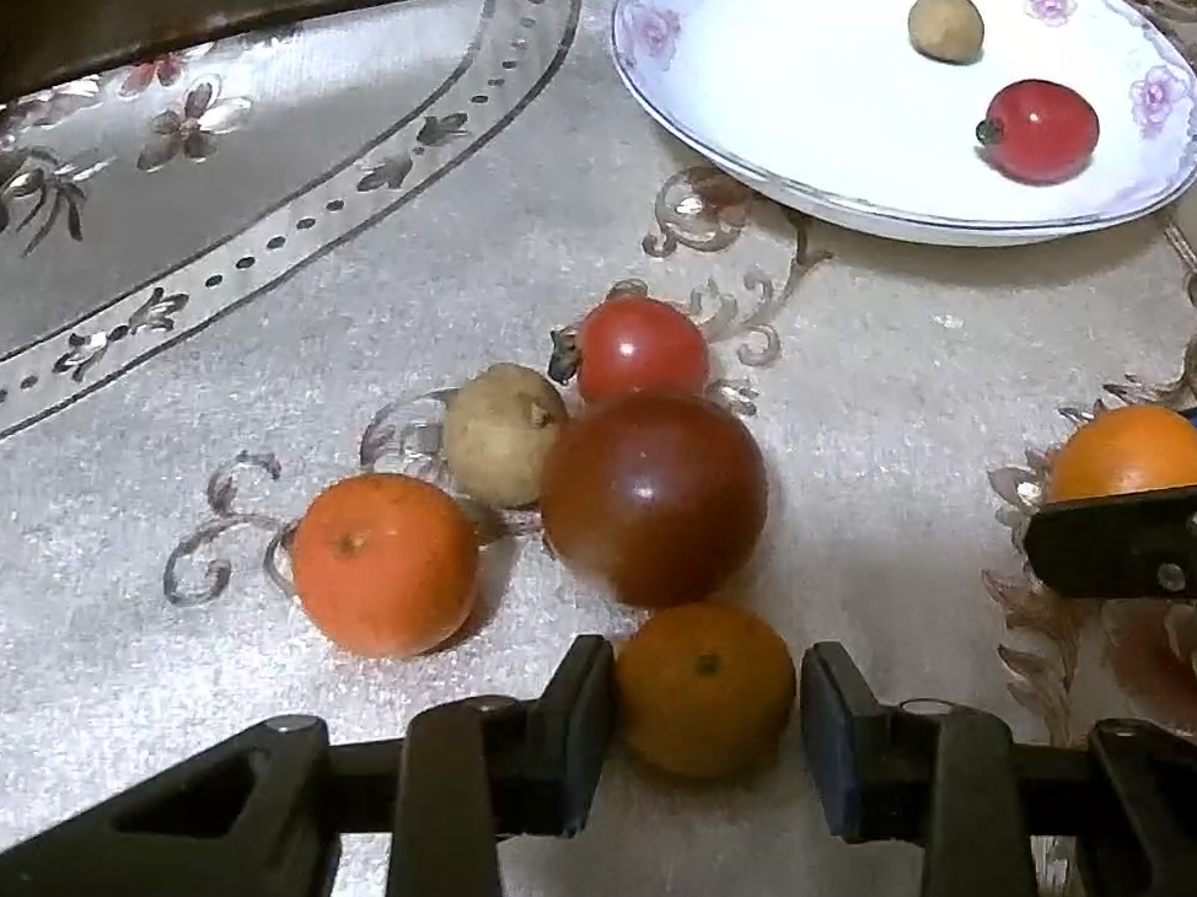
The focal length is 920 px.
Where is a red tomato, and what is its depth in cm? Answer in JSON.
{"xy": [642, 353], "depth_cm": 18.7}
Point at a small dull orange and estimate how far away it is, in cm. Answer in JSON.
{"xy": [704, 688], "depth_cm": 13.6}
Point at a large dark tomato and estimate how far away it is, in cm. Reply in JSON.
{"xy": [655, 499], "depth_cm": 15.2}
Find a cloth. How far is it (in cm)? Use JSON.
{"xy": [149, 642], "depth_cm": 16.2}
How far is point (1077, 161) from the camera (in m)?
0.235
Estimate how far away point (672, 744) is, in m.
0.136
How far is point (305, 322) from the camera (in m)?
0.216
